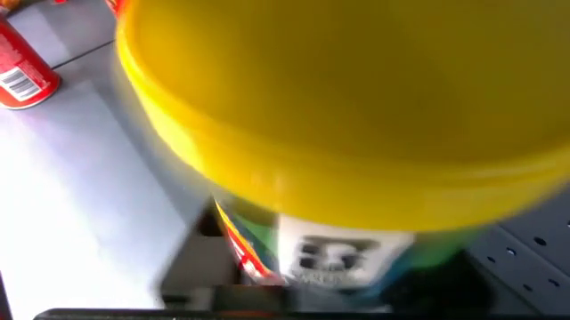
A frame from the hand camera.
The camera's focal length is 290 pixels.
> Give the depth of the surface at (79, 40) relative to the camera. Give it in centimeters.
41.9 cm
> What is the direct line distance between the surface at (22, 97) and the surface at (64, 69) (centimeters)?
7.1 cm
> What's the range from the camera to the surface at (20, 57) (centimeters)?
30.4 cm
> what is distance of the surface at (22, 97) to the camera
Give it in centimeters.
32.5 cm
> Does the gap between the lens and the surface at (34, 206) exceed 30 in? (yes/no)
no
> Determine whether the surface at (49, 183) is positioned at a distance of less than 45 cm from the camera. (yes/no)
yes
